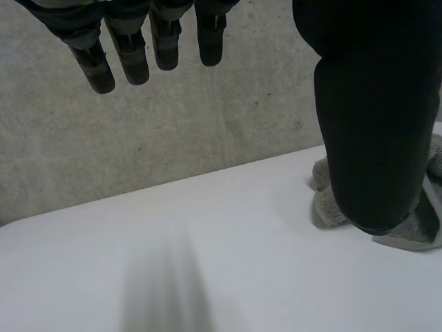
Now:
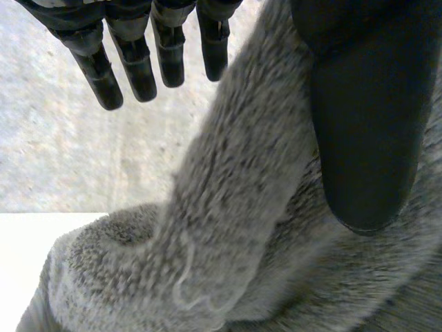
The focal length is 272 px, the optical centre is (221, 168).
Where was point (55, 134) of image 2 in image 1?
[171, 116]
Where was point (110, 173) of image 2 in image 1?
[219, 135]
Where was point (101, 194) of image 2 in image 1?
[216, 154]
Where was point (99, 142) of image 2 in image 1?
[204, 112]
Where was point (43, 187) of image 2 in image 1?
[174, 160]
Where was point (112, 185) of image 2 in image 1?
[223, 145]
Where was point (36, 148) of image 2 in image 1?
[161, 131]
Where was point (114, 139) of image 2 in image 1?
[215, 106]
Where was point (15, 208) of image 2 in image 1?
[161, 180]
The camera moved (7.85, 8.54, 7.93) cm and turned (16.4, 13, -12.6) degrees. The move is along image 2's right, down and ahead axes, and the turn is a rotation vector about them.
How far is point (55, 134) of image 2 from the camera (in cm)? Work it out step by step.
Same point in image 1: (171, 116)
Lens distortion: small
Without the rotation = (171, 116) rotated by (-16.4, -13, 12.6) degrees = (110, 176)
Parallax in x = 110 - 55 = 55 px
Pixels from centre = 110 - 221 = -111 px
Depth = (focal length × move right - pixels from centre × move ahead) / parallax = (272 × 7.85 - (-111) × 7.93) / 55 = (2135.2 - (-880.23)) / 55 = 3015.43 / 55 = 54.8 cm
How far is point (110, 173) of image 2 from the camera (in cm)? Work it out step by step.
Same point in image 1: (219, 135)
Lens distortion: small
Without the rotation = (219, 135) rotated by (-16.4, -13, 12.6) degrees = (155, 207)
Parallax in x = 155 - 110 = 45 px
Pixels from centre = 155 - 221 = -66 px
Depth = (focal length × move right - pixels from centre × move ahead) / parallax = (272 × 7.85 - (-66) × 7.93) / 45 = (2135.2 - (-523.38)) / 45 = 2658.58 / 45 = 59.1 cm
